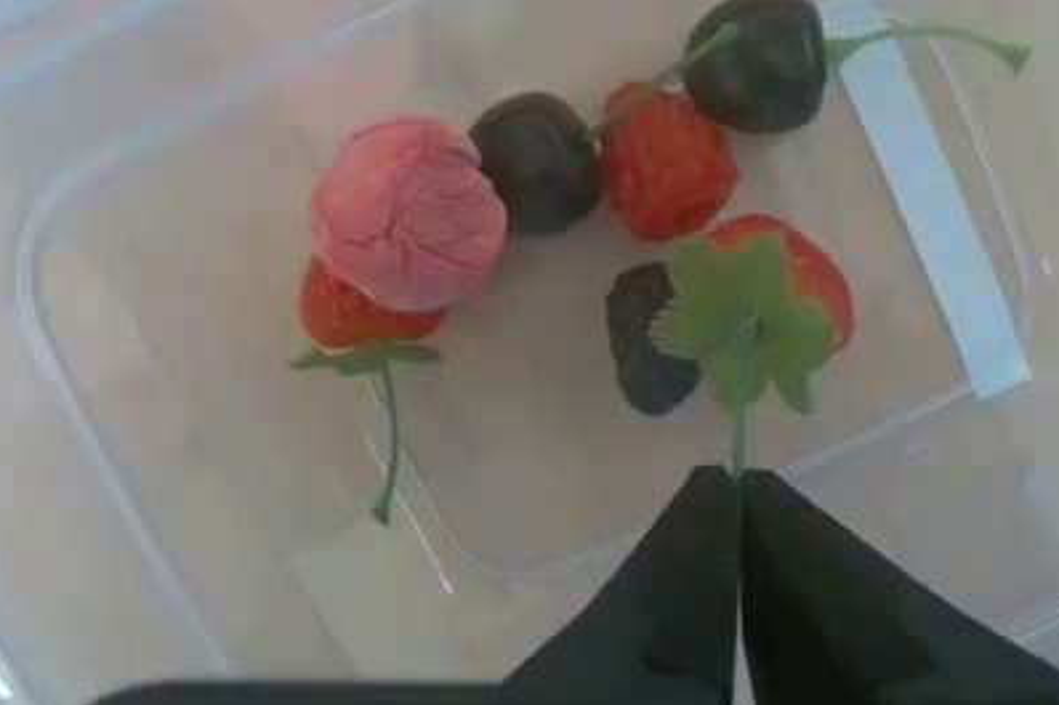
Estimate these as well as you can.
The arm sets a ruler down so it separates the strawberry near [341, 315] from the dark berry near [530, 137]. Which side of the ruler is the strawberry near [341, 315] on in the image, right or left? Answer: left
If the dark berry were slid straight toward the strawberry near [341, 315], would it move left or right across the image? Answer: left
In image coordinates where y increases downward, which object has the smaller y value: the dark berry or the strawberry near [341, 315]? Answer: the dark berry
